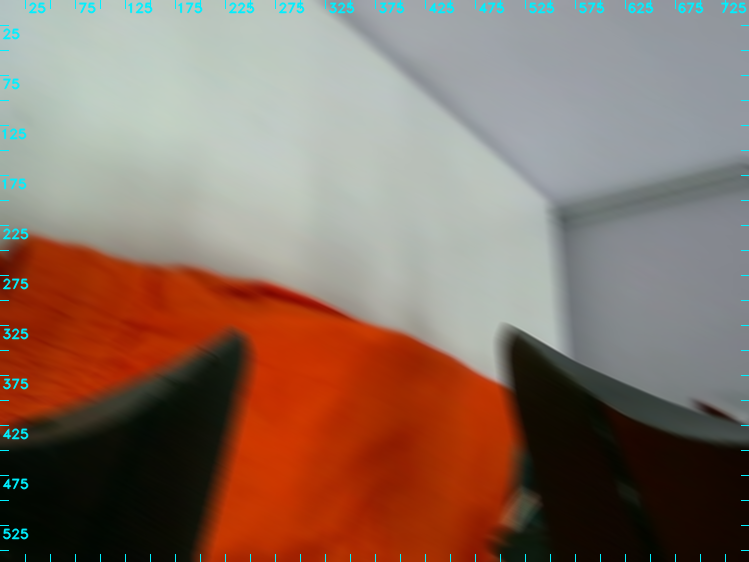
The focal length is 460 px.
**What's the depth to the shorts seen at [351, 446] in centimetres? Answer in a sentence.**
The shorts seen at [351, 446] is at a depth of 34.4 cm.

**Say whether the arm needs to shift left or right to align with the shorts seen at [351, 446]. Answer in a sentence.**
Relative to the end effector, the shorts seen at [351, 446] falls on the left.

